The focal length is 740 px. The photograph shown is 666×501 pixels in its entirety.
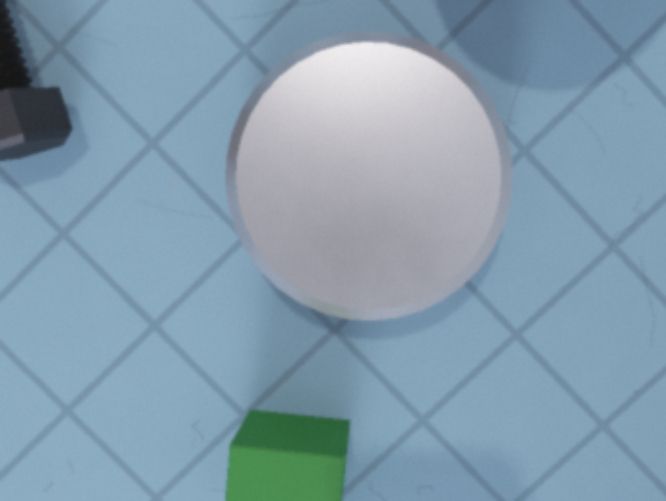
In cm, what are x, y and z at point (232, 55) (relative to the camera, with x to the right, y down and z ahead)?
(-3.3, -6.5, 24.8)

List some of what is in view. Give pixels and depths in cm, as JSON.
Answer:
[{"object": "block", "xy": [286, 488], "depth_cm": 22.4}, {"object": "can", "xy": [367, 175], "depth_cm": 21.4}]

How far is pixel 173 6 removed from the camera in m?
0.25

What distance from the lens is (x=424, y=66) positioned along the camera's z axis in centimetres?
21.0

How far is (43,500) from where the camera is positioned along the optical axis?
10.54 inches

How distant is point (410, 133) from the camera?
0.21m

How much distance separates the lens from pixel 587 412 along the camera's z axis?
0.824ft

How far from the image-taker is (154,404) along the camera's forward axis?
0.26 metres

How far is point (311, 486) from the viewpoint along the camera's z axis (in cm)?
22.3

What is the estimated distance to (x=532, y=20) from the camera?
24.0cm
